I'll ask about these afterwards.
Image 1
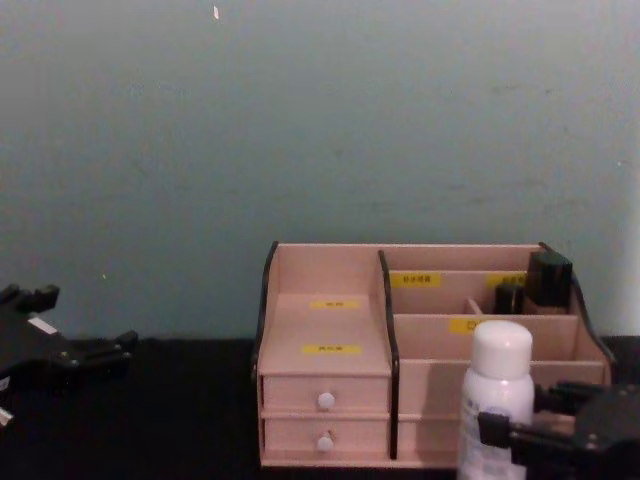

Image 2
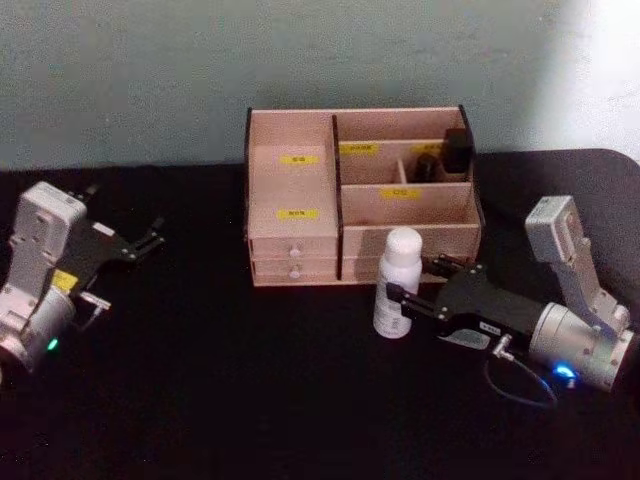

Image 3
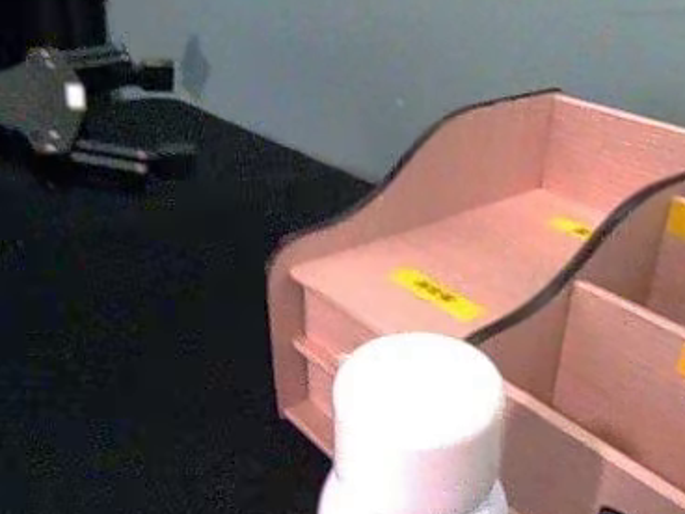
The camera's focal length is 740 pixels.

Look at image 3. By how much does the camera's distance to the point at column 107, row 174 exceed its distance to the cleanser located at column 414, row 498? about 24.5 cm
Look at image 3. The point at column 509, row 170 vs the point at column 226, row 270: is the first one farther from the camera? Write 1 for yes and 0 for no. 0
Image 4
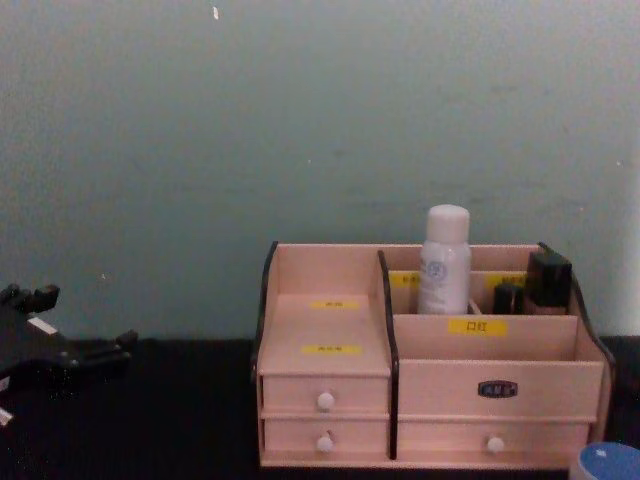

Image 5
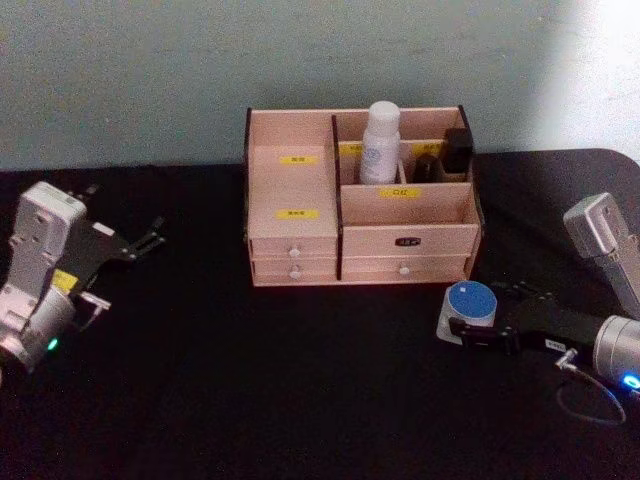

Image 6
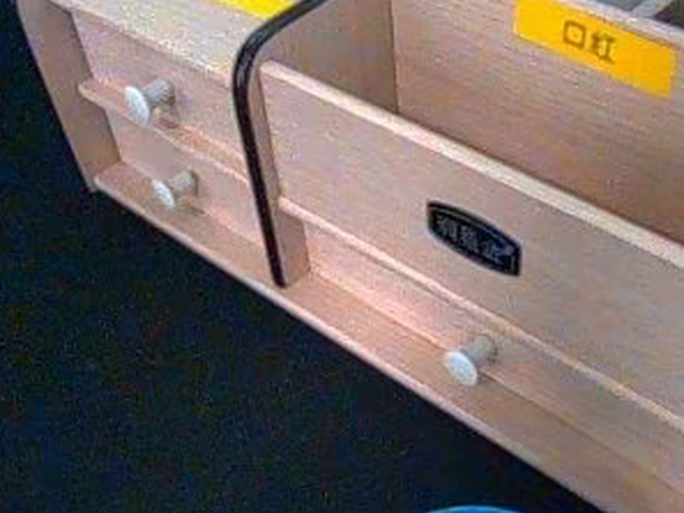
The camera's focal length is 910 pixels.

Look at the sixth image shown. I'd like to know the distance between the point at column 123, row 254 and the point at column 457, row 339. about 14.3 cm
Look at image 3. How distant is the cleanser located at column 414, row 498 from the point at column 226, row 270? about 39.9 cm
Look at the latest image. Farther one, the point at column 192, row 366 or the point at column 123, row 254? the point at column 123, row 254
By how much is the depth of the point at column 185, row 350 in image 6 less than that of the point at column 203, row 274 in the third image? 19.9 cm
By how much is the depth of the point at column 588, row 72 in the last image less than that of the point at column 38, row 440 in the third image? 10.3 cm
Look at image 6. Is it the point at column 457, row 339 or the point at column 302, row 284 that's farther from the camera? the point at column 302, row 284
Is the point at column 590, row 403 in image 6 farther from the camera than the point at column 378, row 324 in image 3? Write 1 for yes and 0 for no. 0
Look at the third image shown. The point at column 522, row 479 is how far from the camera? about 24.2 cm
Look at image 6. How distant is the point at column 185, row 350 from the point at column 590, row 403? about 13.9 cm
